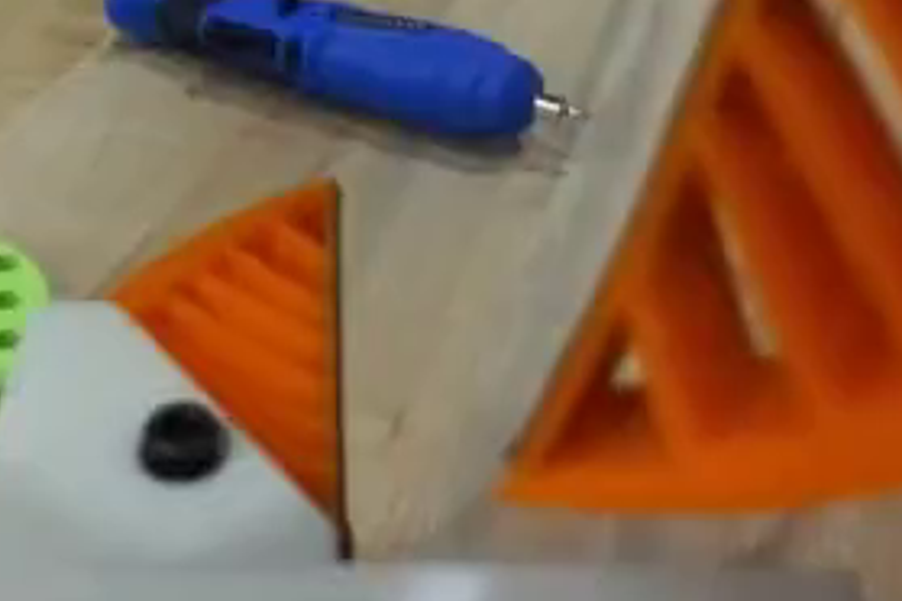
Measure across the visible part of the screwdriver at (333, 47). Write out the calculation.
Real span ≈ 4.5 cm
Edge pixels: (320, 103), (345, 3)
Span in pixels = √((345 - 320)² + (103 - 3)²) = 103 px
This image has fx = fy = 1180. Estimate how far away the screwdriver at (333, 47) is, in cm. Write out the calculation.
Depth = focal length · real span / span in pixels = 1180 · 4.5 / 103 = 51.6 cm
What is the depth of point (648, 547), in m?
0.34
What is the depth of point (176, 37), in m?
0.55
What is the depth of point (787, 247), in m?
0.09
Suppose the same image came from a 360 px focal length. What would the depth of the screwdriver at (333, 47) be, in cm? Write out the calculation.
Depth = focal length · real span / span in pixels = 360 · 4.5 / 103 = 15.7 cm
